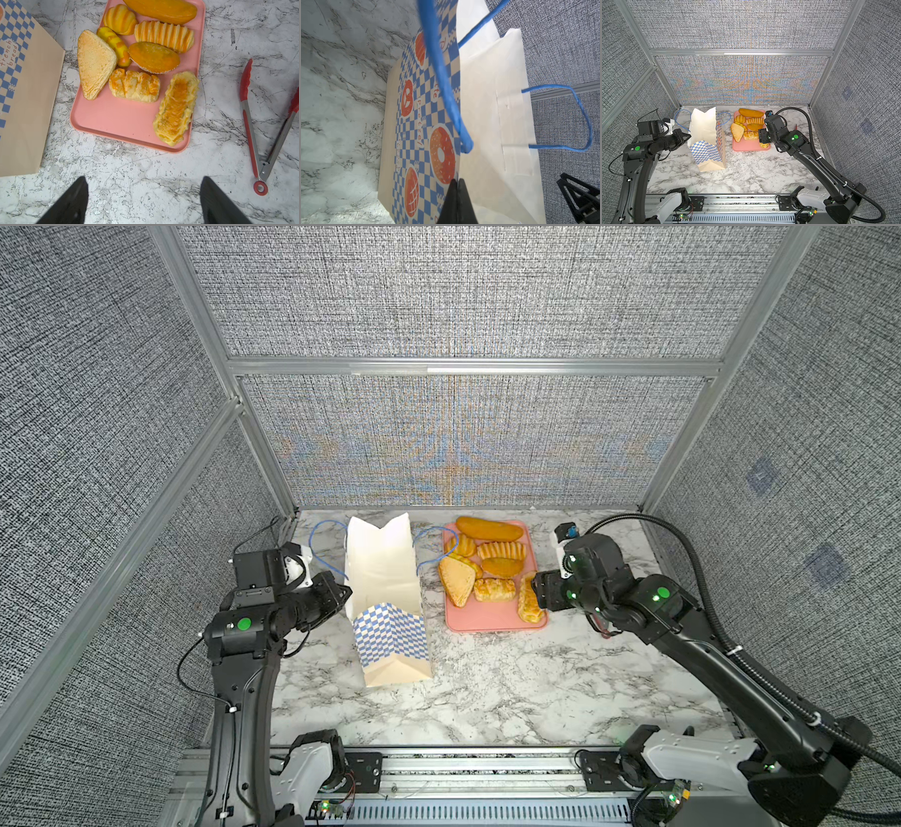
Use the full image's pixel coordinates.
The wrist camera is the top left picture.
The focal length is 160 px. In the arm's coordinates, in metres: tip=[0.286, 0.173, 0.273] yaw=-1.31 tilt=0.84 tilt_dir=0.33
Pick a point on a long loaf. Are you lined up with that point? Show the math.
Long loaf: pixel (157, 2)
Going straight down, the gripper lands at: (152, 167)
Gap right in the picture ≈ 0.021 m
Gap up in the picture ≈ 0.347 m
Picture right, in the arm's axes = (cos(yaw), sin(yaw)) = (cos(-1.31), sin(-1.31)) = (0.258, -0.966)
Picture up, in the arm's axes = (-sin(yaw), cos(yaw)) = (0.966, 0.258)
Move = gap right × picture right + gap up × picture up = 0.021 × (0.258, -0.966) + 0.347 × (0.966, 0.258) = (0.341, 0.069) m
New position = tip + move = (0.286, 0.173) + (0.341, 0.069) = (0.627, 0.242) m
Length of the move = √(0.341² + 0.069²) = 0.348 m
Lined up (within 0.02 m)? 0.348 ≥ 0.02, so no
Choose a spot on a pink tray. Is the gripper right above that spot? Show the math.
Pink tray: pixel (119, 124)
Going straight down, the gripper lands at: (152, 167)
Gap right in the picture ≈ -0.072 m
Gap up in the picture ≈ 0.084 m
Picture right, in the arm's axes = (cos(yaw), sin(yaw)) = (cos(-1.31), sin(-1.31)) = (0.258, -0.966)
Picture up, in the arm's axes = (-sin(yaw), cos(yaw)) = (0.966, 0.258)
Move = gap right × picture right + gap up × picture up = -0.072 × (0.258, -0.966) + 0.084 × (0.966, 0.258) = (0.063, 0.091) m
New position = tip + move = (0.286, 0.173) + (0.063, 0.091) = (0.349, 0.264) m
Length of the move = √(0.063² + 0.091²) = 0.111 m
Lined up (within 0.02 m)? 0.111 ≥ 0.02, so no
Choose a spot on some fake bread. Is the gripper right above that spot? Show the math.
Fake bread: pixel (154, 57)
Going straight down, the gripper lands at: (152, 167)
Gap right in the picture ≈ 0.009 m
Gap up in the picture ≈ 0.206 m
Picture right, in the arm's axes = (cos(yaw), sin(yaw)) = (cos(-1.31), sin(-1.31)) = (0.258, -0.966)
Picture up, in the arm's axes = (-sin(yaw), cos(yaw)) = (0.966, 0.258)
Move = gap right × picture right + gap up × picture up = 0.009 × (0.258, -0.966) + 0.206 × (0.966, 0.258) = (0.201, 0.044) m
New position = tip + move = (0.286, 0.173) + (0.201, 0.044) = (0.487, 0.217) m
Length of the move = √(0.201² + 0.044²) = 0.206 m
Lined up (within 0.02 m)? 0.206 ≥ 0.02, so no
